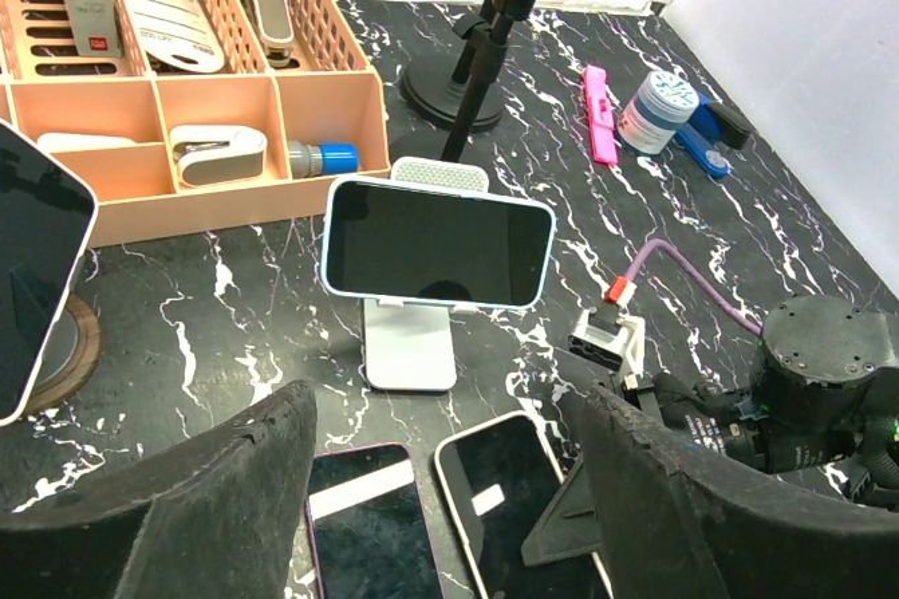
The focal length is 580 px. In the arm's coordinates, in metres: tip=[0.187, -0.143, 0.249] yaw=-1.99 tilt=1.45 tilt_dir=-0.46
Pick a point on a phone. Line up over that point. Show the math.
Phone: at (369, 539)
Spot straight below the gripper: (329, 563)
Gap right in the image ~ 0.022 m
Gap up in the image ~ 0.015 m
Image right, in the arm's axes = (cos(yaw), sin(yaw)) = (cos(-1.99), sin(-1.99)) = (-0.407, -0.913)
Image up, in the arm's axes = (-sin(yaw), cos(yaw)) = (0.913, -0.407)
Move = gap right * image right + gap up * image up = 0.022 * (-0.407, -0.913) + 0.015 * (0.913, -0.407) = (0.005, -0.026) m
Goal = tip + move = (0.187, -0.143) + (0.005, -0.026) = (0.192, -0.169) m
Distance to move = sqrt(0.005**2 + (-0.026)**2) = 0.026 m
Lined up before moving (within 0.02 m)? 0.026 >= 0.02, so no
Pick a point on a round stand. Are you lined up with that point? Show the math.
Round stand: at (74, 349)
Spot straight below the gripper: (329, 563)
Gap right in the image ~ -0.171 m
Gap up in the image ~ 0.115 m
Image right, in the arm's axes = (cos(yaw), sin(yaw)) = (cos(-1.99), sin(-1.99)) = (-0.407, -0.913)
Image up, in the arm's axes = (-sin(yaw), cos(yaw)) = (0.913, -0.407)
Move = gap right * image right + gap up * image up = -0.171 * (-0.407, -0.913) + 0.115 * (0.913, -0.407) = (0.175, 0.109) m
Goal = tip + move = (0.187, -0.143) + (0.175, 0.109) = (0.362, -0.034) m
Distance to move = sqrt(0.175**2 + 0.109**2) = 0.206 m
Lined up (within 0.02 m)? 0.206 >= 0.02, so no
